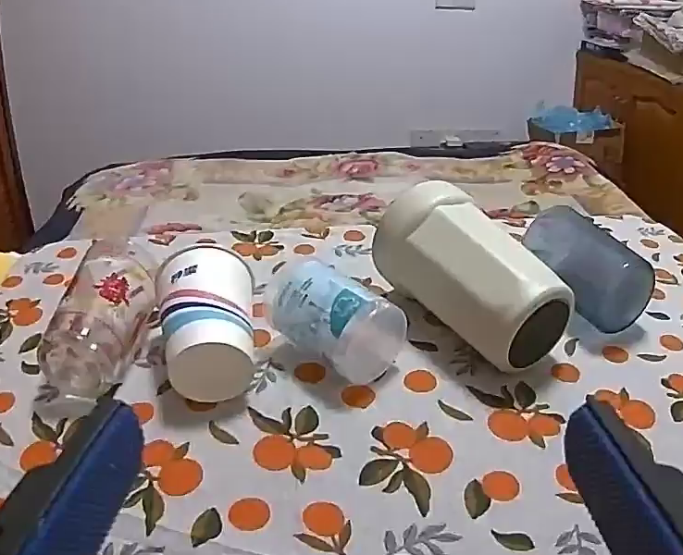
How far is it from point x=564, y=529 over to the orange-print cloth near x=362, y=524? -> 10.1 cm
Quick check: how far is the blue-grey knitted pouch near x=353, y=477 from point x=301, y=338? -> The camera can't see the blue-grey knitted pouch from here.
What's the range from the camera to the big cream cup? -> It's 34.7 cm away.
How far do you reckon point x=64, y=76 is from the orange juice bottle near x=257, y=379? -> This photo doesn't show any orange juice bottle.
